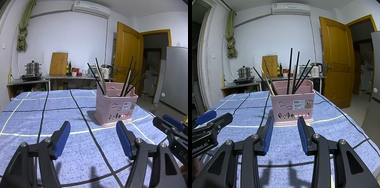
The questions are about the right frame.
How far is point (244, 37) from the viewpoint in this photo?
1.478 meters

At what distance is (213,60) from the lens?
101.3 cm

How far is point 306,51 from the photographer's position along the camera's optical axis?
167.3 cm

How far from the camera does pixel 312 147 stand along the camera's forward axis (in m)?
0.065

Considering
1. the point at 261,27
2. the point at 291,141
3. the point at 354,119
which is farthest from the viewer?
the point at 261,27

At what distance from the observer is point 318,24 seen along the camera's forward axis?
147.8 centimetres

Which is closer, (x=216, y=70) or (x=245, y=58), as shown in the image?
(x=216, y=70)

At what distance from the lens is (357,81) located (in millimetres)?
2378

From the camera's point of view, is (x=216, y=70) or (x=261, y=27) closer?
(x=216, y=70)

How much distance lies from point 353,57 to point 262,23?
6.928ft

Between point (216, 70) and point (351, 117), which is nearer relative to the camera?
point (216, 70)

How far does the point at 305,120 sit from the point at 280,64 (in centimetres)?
154.8

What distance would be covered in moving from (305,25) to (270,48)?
36.86 inches

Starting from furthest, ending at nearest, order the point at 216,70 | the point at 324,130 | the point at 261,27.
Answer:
the point at 261,27 → the point at 216,70 → the point at 324,130

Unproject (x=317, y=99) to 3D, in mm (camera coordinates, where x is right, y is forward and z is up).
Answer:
(184, 498, -28)

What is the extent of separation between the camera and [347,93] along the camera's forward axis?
1640mm

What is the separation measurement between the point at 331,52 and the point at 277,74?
3.690 feet

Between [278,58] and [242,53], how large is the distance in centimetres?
79.4

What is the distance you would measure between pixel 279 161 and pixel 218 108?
1.618 feet

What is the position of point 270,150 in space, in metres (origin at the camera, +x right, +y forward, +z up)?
(-0.038, 0.188, -0.141)

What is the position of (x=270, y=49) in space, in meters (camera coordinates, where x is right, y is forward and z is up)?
(-0.307, 1.627, 0.895)

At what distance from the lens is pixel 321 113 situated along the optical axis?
0.344 m

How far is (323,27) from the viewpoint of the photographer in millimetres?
1206
